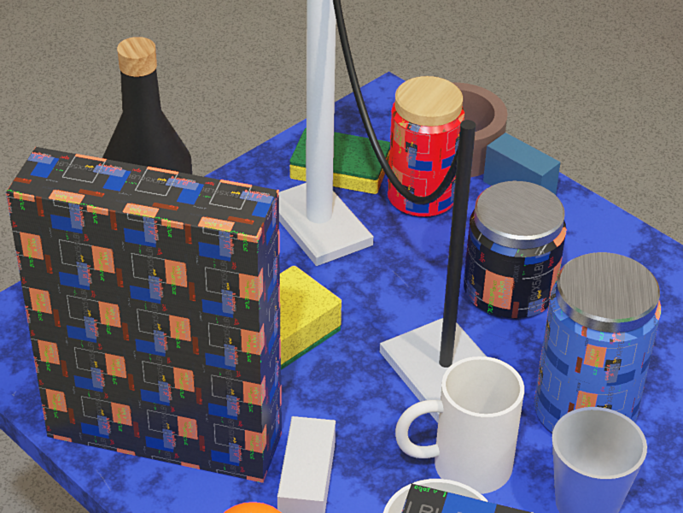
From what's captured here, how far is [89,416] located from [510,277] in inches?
15.58

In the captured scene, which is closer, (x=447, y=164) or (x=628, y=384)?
(x=628, y=384)

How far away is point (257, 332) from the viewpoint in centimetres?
112.8

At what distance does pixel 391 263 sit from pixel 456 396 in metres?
0.24

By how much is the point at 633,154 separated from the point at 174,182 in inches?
64.37

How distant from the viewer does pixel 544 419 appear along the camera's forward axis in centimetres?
128.8

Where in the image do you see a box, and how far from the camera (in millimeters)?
[152,309], 1140 millimeters

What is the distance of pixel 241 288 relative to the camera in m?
1.10

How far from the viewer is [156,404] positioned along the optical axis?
1213 millimetres

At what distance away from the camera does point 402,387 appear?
1329mm

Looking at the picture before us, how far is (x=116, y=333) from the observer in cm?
116.9

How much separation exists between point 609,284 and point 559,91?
157.6 centimetres

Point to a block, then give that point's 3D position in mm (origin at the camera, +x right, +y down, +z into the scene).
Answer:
(519, 164), at (177, -91, 1494)

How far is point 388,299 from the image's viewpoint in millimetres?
1412

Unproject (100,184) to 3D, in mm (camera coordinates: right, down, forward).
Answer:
(-178, -53, 1104)

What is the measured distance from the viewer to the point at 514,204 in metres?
1.36

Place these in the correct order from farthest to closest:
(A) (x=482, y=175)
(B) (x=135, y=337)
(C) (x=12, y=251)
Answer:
(C) (x=12, y=251)
(A) (x=482, y=175)
(B) (x=135, y=337)

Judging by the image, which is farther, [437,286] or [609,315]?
[437,286]

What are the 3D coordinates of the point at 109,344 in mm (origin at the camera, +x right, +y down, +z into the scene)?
(-182, 69, 1179)
